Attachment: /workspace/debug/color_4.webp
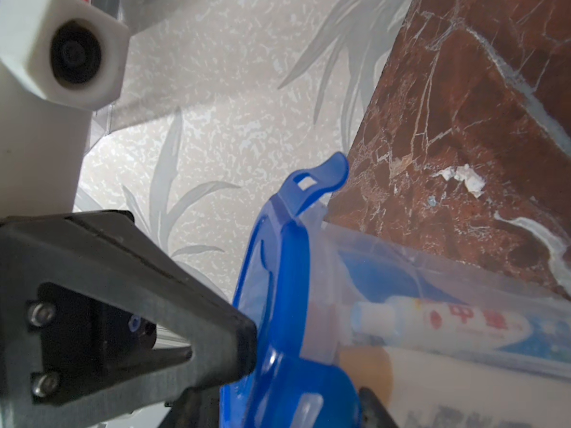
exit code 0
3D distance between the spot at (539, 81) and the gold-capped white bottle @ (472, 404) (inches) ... 7.1
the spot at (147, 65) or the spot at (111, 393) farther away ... spot at (147, 65)
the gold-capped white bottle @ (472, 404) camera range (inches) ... 4.2
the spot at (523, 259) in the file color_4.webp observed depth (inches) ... 7.2
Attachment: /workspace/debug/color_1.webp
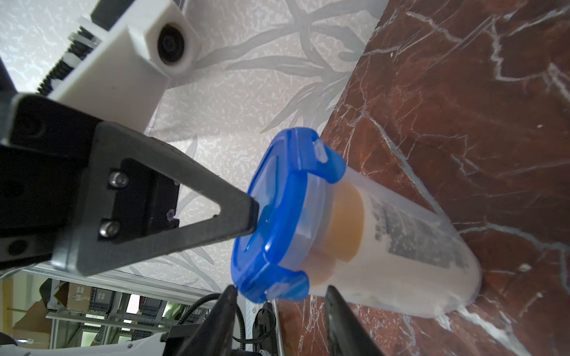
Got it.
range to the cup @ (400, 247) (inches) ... 4.1
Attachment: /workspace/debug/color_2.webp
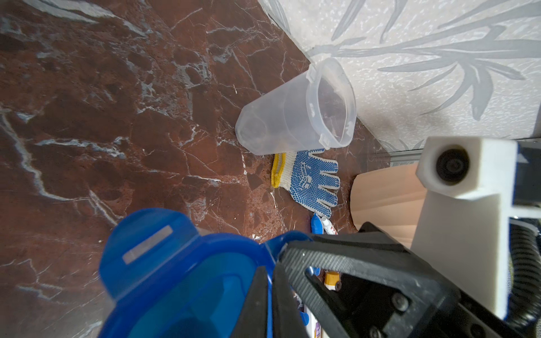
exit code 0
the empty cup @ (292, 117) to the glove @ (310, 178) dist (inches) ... 8.0
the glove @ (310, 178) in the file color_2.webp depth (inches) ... 14.6
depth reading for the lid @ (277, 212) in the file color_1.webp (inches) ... 3.4
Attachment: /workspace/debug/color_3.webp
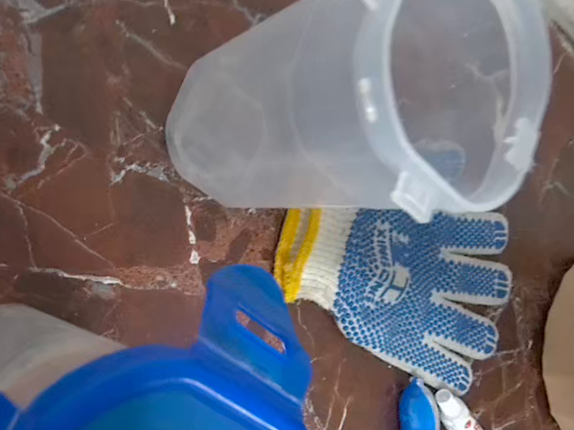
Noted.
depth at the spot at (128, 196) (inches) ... 9.8
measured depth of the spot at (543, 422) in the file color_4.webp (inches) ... 4.6
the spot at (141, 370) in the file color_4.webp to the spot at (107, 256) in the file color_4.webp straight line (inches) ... 1.4
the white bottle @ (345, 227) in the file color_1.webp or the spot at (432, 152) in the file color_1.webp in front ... white bottle @ (345, 227) in the file color_1.webp
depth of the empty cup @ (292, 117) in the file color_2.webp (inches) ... 7.3
